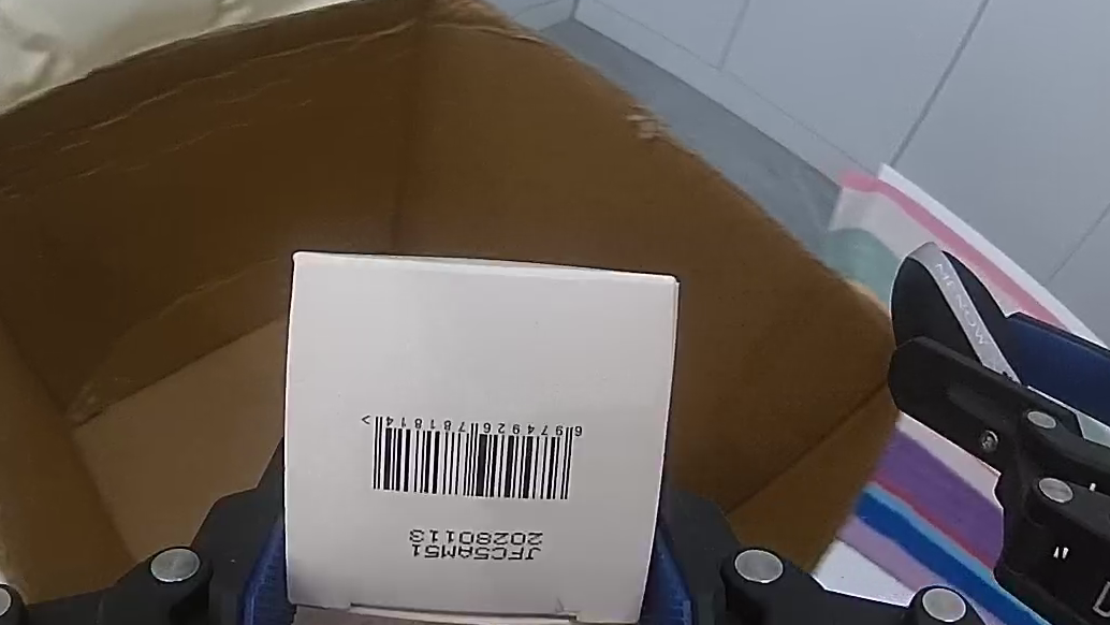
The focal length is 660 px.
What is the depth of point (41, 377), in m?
0.315
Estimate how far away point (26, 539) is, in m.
0.138
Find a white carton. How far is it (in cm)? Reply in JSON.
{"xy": [475, 416], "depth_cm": 8.4}
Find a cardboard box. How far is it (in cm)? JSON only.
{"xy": [104, 241], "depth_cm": 29.9}
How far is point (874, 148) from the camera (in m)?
1.254
